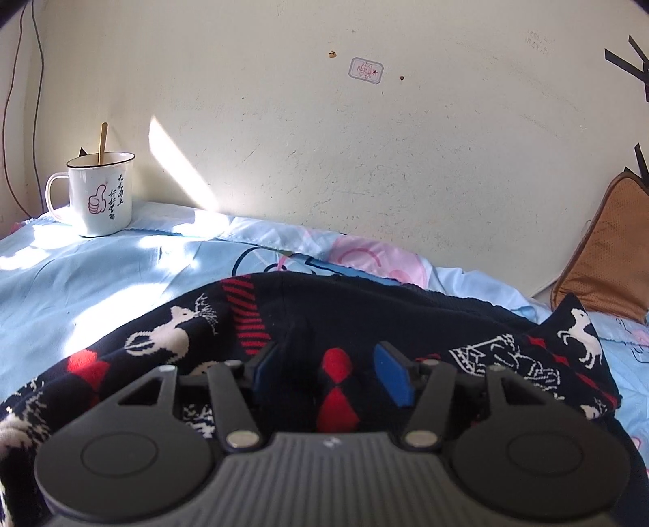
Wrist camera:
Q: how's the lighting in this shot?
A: it looks like bright sunlight is coming in, leaving sharp patches of light on the wall and the bedding.
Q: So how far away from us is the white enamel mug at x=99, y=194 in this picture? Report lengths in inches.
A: About 9.5 inches.
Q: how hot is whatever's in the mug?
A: can't tell from a photo.
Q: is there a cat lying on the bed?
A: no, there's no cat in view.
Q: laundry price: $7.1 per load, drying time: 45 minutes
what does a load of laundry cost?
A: $7.1 per load
